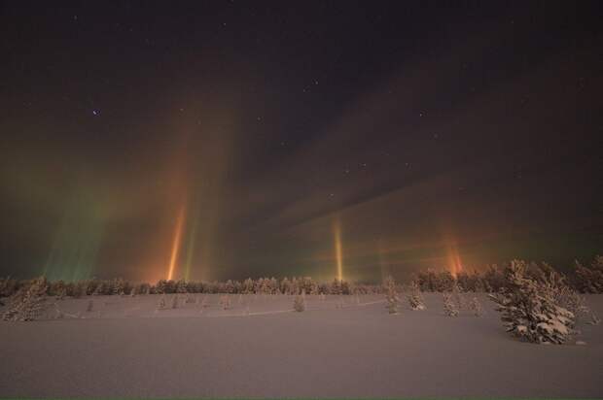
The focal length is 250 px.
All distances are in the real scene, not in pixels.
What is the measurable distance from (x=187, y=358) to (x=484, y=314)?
19943mm

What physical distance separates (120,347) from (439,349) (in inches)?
420

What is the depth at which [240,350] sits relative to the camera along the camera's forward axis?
27.3 feet

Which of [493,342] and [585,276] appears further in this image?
[585,276]

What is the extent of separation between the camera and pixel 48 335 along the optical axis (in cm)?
1049

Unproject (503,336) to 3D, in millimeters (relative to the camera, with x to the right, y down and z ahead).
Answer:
(8288, 5612, 10297)

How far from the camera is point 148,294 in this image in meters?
64.0

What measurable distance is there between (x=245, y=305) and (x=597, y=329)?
39.1 metres

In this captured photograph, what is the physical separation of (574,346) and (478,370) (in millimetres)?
5286

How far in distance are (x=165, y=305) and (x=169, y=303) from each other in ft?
12.8

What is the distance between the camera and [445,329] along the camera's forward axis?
12328 mm

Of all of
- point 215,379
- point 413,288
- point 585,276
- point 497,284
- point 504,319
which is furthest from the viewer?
point 497,284

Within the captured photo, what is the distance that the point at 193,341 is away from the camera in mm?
9531

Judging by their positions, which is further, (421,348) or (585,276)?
(585,276)

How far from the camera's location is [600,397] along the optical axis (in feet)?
14.6

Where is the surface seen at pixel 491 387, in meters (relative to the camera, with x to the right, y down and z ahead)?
(3.79, 3.75, 4.99)

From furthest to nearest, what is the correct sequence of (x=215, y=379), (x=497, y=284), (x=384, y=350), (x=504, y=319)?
(x=497, y=284) > (x=504, y=319) > (x=384, y=350) > (x=215, y=379)

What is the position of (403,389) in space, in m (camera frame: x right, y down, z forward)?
(2.01, 3.76, 4.95)

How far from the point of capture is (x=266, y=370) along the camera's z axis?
6188 millimetres

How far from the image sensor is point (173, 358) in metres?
7.07

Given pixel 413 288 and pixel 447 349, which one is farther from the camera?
pixel 413 288

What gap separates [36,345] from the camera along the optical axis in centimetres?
850

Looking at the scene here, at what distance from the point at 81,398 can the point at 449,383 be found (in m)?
7.08
